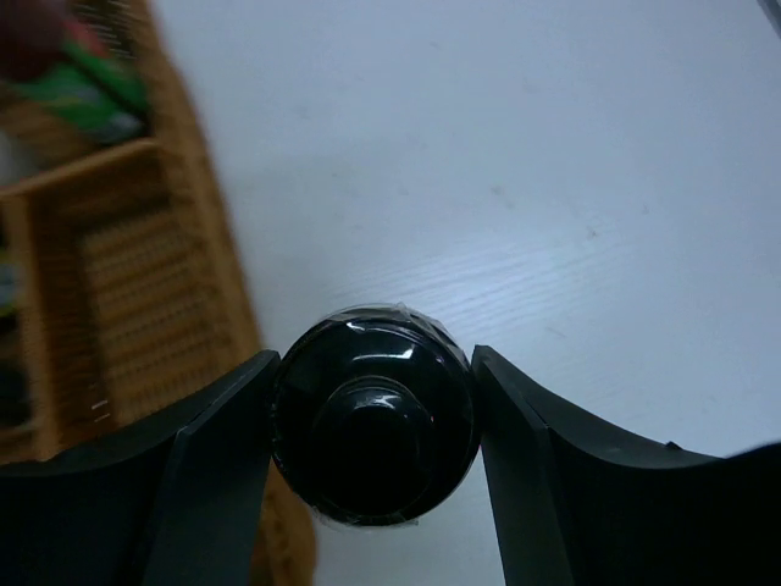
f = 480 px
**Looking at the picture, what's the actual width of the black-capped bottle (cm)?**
4.8 cm

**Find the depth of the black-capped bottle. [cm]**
10.2 cm

